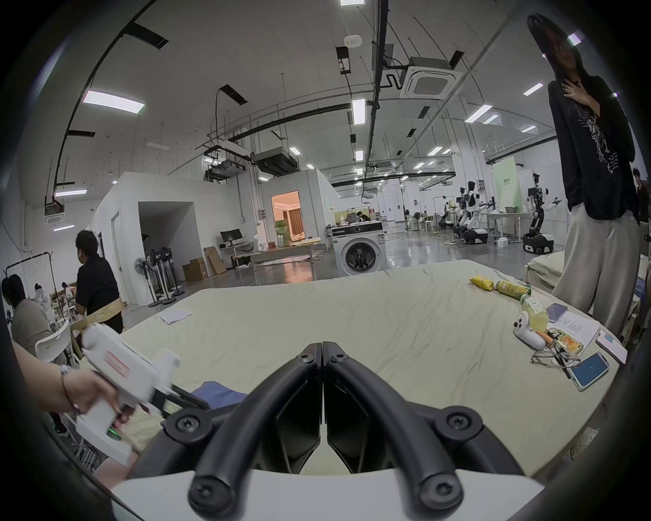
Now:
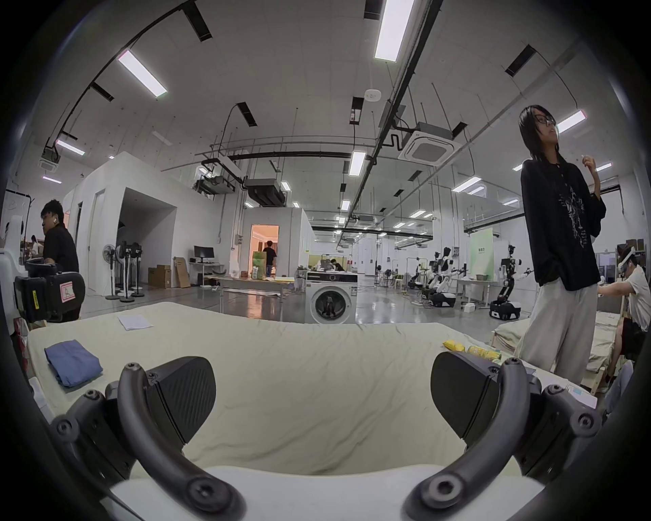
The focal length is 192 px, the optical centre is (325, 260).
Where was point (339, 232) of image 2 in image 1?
[360, 184]
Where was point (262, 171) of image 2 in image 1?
[267, 143]
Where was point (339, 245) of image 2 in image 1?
[364, 197]
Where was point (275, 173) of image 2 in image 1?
[280, 141]
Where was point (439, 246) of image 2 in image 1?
[464, 181]
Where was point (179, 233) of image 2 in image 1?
[202, 225]
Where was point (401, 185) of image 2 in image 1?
[412, 124]
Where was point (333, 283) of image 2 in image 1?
[358, 234]
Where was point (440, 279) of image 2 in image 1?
[470, 215]
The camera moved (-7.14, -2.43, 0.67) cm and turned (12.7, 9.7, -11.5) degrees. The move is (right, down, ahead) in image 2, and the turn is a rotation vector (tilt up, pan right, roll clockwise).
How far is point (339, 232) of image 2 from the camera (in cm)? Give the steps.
In image 1: (360, 184)
Lens distortion: small
Corrected for the turn = (360, 184) rotated by (-12.7, -9.7, 11.5) degrees = (335, 235)
Parallax in x = 335 - 339 = -4 px, too small to triangulate
Estimated depth ≈ 848.0 cm
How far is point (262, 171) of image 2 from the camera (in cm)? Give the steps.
In image 1: (267, 143)
Lens distortion: too large to triangulate
Estimated depth ≈ 783.0 cm
